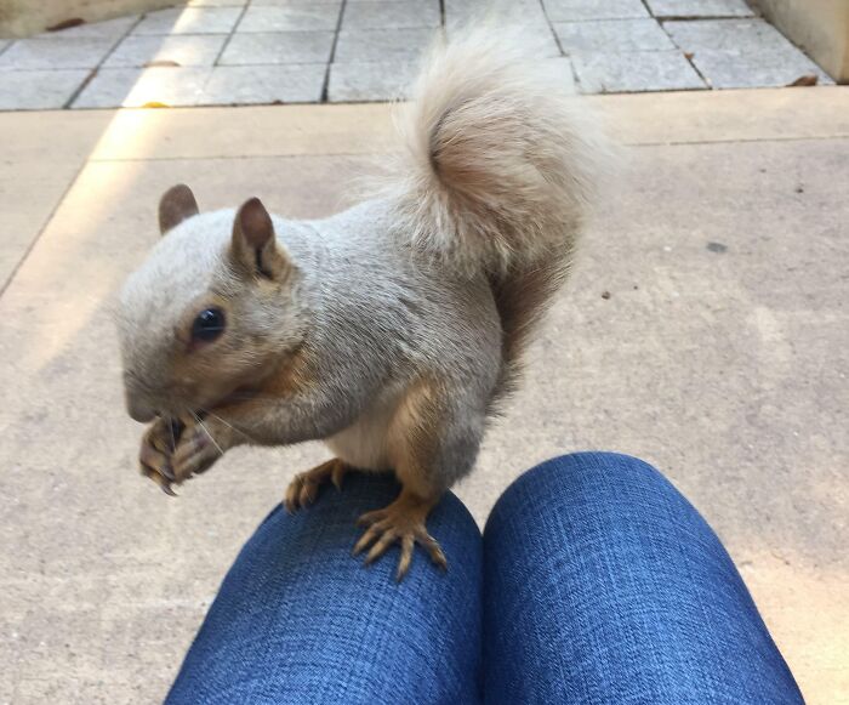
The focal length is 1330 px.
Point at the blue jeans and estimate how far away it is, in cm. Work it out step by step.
Pixel: (497, 603)
Opposite edges: (206, 618), (745, 593)
Apparent size = √((745 − 206)² + (618 − 593)²) = 540 px
Actual size ≈ 28.0 cm
Distance = focal length × actual size ÷ apparent size = 1330 × 28.0 ÷ 540 = 69.0 cm
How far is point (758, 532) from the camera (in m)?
0.974
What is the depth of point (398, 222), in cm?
68.8
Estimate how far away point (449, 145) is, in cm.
67.9
